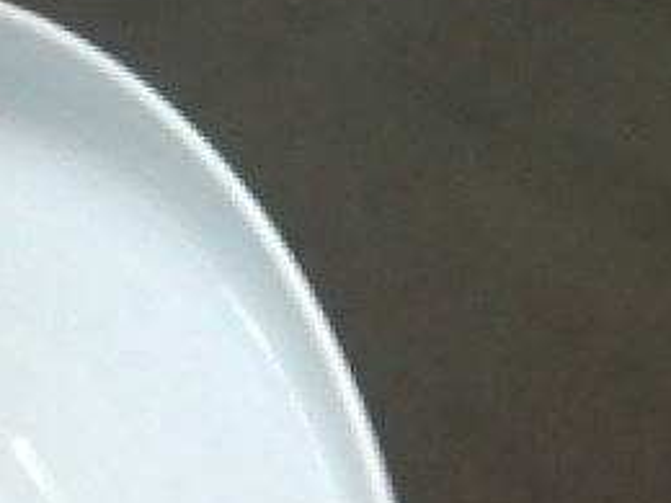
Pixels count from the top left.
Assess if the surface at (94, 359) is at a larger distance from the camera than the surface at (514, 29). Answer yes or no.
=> No.
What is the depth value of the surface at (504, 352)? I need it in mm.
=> 601
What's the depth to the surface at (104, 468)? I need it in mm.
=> 170
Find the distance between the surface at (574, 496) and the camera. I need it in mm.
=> 517
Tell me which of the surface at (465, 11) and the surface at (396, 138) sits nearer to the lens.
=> surface at (396, 138)
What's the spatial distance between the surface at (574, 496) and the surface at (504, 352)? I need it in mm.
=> 101
